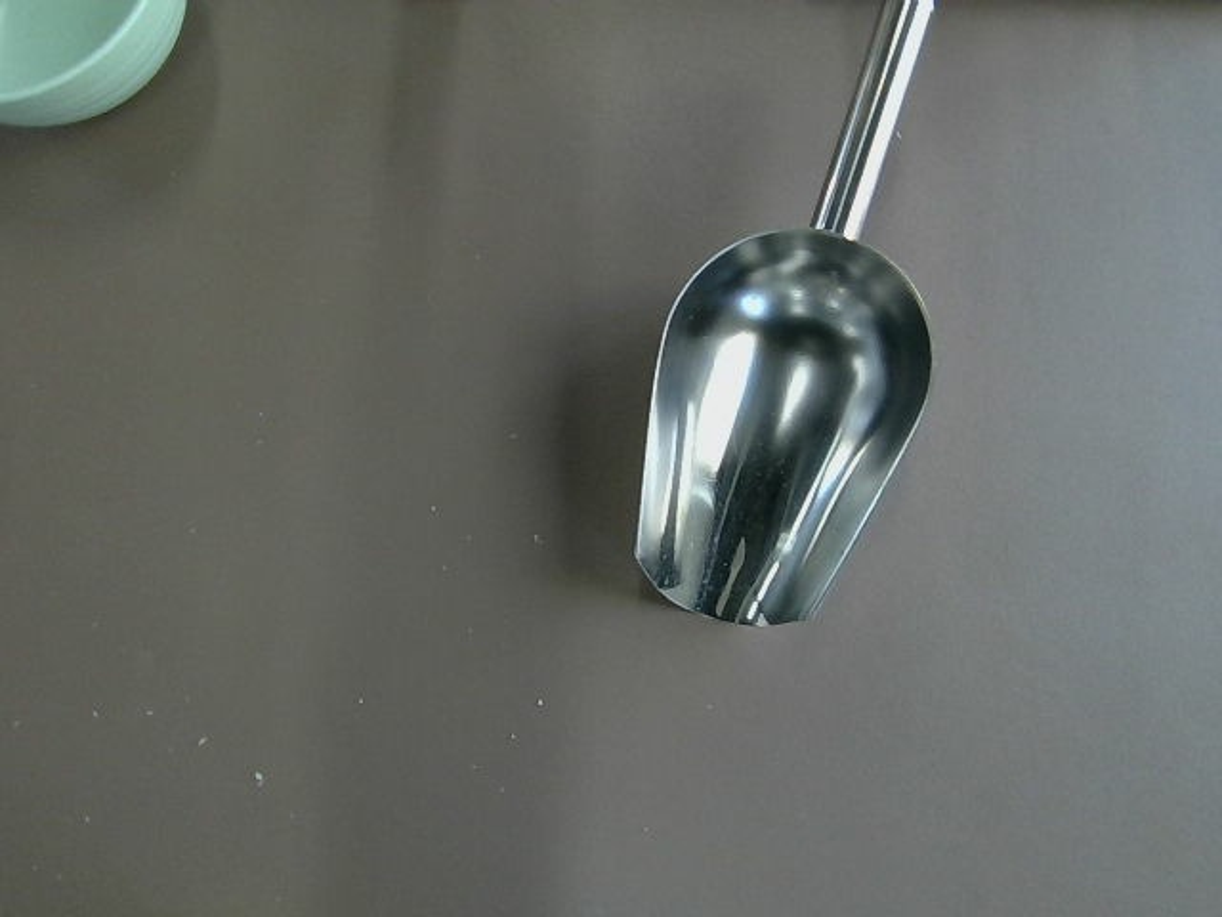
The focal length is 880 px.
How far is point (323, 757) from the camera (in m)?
0.344
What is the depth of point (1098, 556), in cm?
34.3
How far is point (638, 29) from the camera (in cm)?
38.4
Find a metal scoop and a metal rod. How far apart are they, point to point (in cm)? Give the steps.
Metal scoop: at (791, 381), depth ≈ 33.5 cm
Metal rod: at (871, 153), depth ≈ 32.0 cm
Gap in the image plane ≈ 8.5 cm
Depth gap = 33.5 − 32.0 = 1.5 cm
Total distance = √(gap in the image plane² + depth gap²) = √(8.5² + 1.5²) = 8.6 cm
